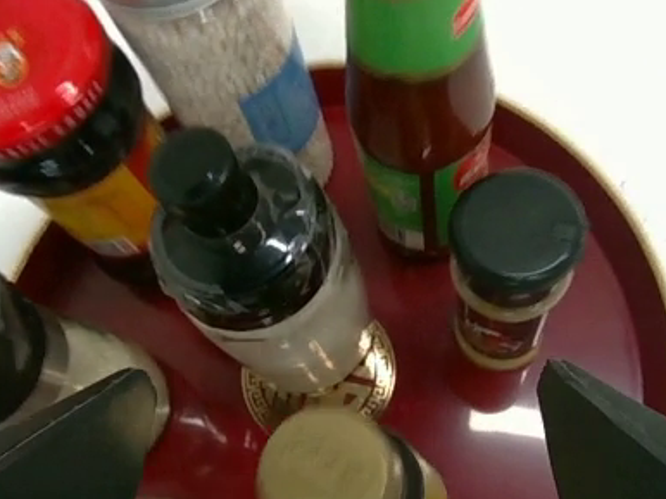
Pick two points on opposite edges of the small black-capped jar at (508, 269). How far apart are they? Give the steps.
Real span ≈ 3.7 cm
Edges: (451, 269), (577, 269)
Span in pixels = 577 - 451 = 126 px
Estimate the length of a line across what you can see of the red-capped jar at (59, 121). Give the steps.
Real span ≈ 6.1 cm
Edges: (3, 191), (117, 49)
Span in pixels = √((117 - 3)² + (191 - 49)²) = 182 px
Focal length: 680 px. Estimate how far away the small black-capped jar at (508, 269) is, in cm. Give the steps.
Depth = focal length × real span / span in pixels = 680 × 3.7 / 126 = 20.0 cm
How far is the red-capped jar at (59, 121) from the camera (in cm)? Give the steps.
Depth = focal length × real span / span in pixels = 680 × 6.1 / 182 = 22.8 cm
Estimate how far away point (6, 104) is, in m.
0.20
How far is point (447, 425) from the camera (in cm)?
28.8
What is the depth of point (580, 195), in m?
0.31
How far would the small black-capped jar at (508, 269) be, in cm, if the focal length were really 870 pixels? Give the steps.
Depth = focal length × real span / span in pixels = 870 × 3.7 / 126 = 25.5 cm
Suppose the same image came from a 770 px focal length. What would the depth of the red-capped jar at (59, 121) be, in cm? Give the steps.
Depth = focal length × real span / span in pixels = 770 × 6.1 / 182 = 25.8 cm
